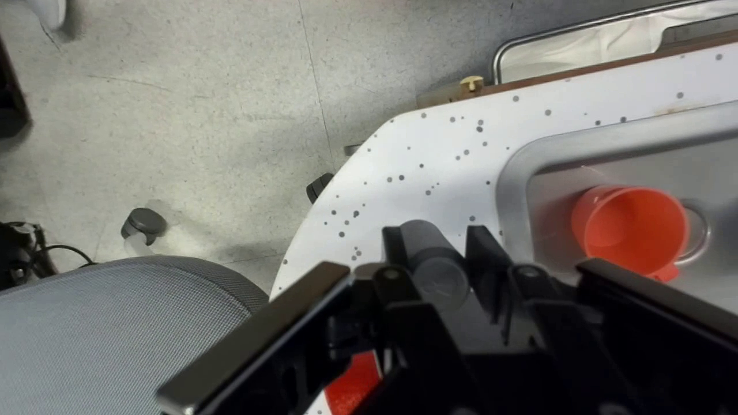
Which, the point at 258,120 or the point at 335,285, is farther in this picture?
the point at 258,120

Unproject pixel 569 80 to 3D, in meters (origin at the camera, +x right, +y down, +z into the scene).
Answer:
(0.102, -0.065, 0.215)

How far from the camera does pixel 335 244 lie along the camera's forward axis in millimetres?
248

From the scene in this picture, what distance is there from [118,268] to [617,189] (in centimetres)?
43.6

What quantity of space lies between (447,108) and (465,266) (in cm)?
10.5

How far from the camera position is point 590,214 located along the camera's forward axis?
0.25 m

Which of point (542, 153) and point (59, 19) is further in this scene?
point (59, 19)

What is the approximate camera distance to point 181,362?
15.72 inches

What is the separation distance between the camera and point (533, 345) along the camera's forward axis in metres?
0.10

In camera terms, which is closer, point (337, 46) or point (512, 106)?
point (512, 106)

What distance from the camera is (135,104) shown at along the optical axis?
0.84 m

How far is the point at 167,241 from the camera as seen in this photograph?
0.90 meters

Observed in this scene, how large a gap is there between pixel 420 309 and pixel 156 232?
918 millimetres

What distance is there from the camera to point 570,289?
0.13m

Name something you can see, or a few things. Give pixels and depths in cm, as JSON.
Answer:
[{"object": "red cup", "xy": [628, 231], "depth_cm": 27.5}, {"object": "sink", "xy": [510, 190], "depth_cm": 22.8}, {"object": "desk", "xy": [415, 172], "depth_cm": 23.4}]

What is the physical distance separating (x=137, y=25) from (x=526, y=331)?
921mm

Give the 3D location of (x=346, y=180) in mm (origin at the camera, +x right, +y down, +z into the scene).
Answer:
(-13, -15, 239)

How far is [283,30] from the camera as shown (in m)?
0.77
